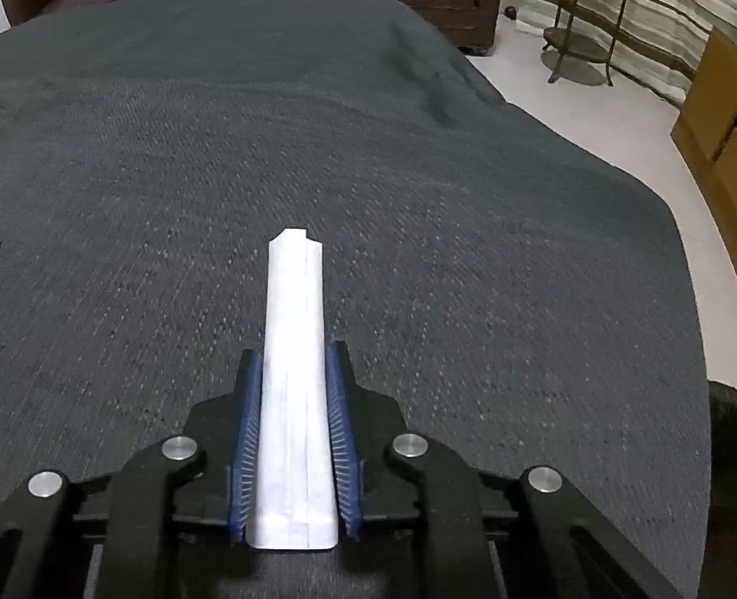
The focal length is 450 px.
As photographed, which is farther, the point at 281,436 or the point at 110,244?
the point at 110,244

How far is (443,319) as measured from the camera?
14.5 cm

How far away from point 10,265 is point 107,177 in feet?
0.204

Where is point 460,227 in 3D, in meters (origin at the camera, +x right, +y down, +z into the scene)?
(0.036, -0.027, 0.168)

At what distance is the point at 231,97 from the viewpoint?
0.696 ft

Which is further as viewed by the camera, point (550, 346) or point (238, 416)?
point (550, 346)

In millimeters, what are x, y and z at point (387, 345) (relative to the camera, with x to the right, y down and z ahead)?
(6, 14, 139)

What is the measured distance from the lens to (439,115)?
0.781ft

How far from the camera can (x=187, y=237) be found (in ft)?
0.515

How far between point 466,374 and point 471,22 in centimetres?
162.7

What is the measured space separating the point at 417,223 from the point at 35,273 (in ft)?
0.511

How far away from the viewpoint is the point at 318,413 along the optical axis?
104 mm

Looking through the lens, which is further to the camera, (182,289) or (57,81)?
(57,81)

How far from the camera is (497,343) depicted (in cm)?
14.1

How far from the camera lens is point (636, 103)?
1419 millimetres

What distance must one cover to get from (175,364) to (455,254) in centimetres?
10.4

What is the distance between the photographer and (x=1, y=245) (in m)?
0.147

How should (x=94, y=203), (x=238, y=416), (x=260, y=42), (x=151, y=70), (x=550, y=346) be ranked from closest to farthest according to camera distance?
(x=238, y=416) < (x=550, y=346) < (x=94, y=203) < (x=151, y=70) < (x=260, y=42)

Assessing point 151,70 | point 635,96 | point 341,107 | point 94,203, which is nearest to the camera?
point 94,203

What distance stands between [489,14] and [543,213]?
5.136 feet

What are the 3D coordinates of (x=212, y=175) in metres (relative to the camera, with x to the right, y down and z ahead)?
(-0.066, -0.053, 0.177)

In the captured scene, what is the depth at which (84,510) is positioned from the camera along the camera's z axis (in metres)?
0.059

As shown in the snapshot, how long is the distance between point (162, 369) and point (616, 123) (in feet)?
5.403
